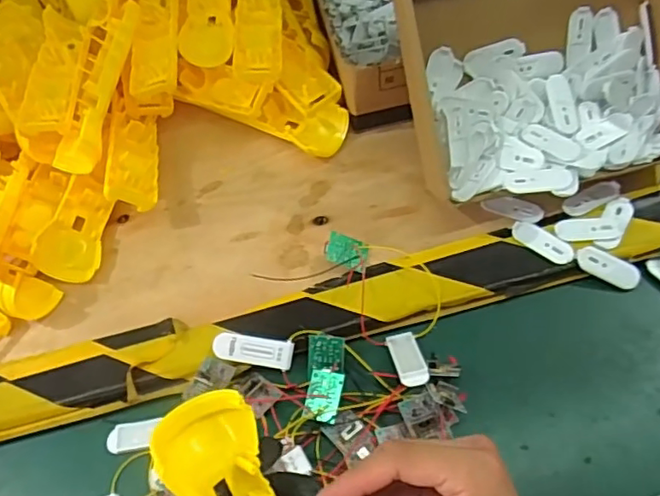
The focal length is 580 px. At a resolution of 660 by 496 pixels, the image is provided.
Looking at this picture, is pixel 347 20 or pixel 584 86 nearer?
pixel 584 86

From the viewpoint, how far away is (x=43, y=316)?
1.551 feet

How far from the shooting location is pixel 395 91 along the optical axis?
50.1cm

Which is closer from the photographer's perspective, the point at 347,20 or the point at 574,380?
the point at 574,380

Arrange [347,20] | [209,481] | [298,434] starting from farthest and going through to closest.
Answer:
[347,20] > [298,434] > [209,481]

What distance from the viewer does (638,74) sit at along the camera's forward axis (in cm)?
47.7

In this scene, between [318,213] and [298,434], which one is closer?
[298,434]

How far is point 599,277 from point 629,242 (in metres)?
0.035

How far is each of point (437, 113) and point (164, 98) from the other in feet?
0.830

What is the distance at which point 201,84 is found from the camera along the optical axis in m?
0.555

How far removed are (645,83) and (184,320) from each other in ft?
1.364

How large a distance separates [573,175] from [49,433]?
1.442 feet

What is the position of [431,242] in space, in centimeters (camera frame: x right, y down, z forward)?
(8.3, -0.5, 47.6)

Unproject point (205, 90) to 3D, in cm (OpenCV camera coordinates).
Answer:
(-11.7, -14.7, 55.2)

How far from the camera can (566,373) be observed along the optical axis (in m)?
0.425

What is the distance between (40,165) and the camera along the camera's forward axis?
51.4 centimetres

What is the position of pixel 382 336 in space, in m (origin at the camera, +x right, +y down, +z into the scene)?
(0.040, 0.068, 0.447)

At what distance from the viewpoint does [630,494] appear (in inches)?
14.88

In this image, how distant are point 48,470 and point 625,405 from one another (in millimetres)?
414

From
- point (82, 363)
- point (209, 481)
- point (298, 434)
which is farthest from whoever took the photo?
point (82, 363)

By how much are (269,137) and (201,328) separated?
0.642 ft

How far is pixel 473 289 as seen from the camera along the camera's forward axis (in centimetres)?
44.7

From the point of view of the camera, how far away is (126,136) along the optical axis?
0.518 m
